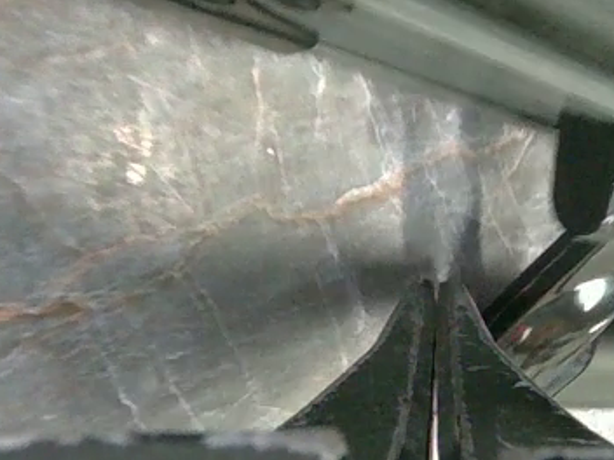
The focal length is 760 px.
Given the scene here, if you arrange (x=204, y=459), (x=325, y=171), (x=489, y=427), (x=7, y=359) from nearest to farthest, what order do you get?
(x=204, y=459) → (x=489, y=427) → (x=7, y=359) → (x=325, y=171)

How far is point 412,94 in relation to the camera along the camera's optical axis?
0.481 ft

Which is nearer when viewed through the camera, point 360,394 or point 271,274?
point 360,394

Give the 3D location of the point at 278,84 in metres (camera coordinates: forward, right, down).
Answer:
(0.133, -0.005, -0.025)

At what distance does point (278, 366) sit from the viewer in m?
0.142

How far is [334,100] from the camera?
0.139 meters

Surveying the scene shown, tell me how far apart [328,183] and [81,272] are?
4.5 cm

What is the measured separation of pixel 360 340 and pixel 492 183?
4.5cm

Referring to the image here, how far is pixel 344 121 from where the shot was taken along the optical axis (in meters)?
0.141

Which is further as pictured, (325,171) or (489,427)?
(325,171)

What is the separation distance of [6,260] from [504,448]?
3.10 inches

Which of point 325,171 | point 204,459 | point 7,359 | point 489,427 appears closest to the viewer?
point 204,459

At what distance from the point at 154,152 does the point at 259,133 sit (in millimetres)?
18

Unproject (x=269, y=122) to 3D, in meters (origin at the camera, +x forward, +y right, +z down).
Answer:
(0.134, -0.006, -0.019)

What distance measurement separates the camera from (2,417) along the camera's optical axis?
4.77 inches

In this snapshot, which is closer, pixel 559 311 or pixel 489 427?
pixel 489 427

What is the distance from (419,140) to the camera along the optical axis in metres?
0.150

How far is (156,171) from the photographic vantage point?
126mm

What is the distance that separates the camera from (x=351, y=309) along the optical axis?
0.148 metres

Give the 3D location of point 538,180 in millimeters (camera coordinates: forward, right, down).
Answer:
(167, 53, -11)

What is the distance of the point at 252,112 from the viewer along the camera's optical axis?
13.2 cm

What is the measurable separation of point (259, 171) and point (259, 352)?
0.107 ft
